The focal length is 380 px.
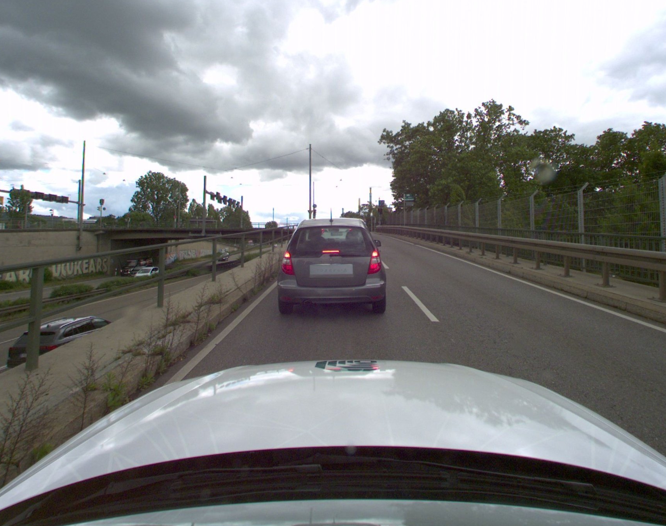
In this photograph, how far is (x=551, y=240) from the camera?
10.8 metres

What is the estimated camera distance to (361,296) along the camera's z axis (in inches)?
231

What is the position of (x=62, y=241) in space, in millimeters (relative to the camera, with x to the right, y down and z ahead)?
(-33544, -2807, 47994)

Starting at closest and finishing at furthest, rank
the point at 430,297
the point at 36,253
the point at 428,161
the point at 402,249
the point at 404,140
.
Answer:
the point at 430,297, the point at 402,249, the point at 428,161, the point at 404,140, the point at 36,253

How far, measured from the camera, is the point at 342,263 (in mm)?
5847

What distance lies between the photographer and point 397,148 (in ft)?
145

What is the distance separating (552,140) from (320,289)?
61175mm

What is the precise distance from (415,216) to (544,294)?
2360cm

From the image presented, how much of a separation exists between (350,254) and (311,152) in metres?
47.0

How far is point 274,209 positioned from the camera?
185ft

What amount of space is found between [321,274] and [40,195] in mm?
79251

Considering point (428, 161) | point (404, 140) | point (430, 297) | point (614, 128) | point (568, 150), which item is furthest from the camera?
point (614, 128)

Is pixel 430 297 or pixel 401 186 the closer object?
pixel 430 297

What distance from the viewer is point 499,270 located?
10.9m

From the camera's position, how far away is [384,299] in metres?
5.94

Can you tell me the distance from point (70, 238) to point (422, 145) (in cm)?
4532

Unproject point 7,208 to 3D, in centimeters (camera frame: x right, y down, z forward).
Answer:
(-4560, -767, 5369)

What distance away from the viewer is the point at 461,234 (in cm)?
1650

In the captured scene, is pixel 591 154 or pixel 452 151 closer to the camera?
pixel 452 151

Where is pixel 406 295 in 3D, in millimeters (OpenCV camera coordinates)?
(1502, 630, 7604)

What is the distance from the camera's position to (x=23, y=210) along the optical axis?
5409 cm

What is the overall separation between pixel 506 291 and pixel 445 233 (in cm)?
1136

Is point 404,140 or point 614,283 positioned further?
point 404,140
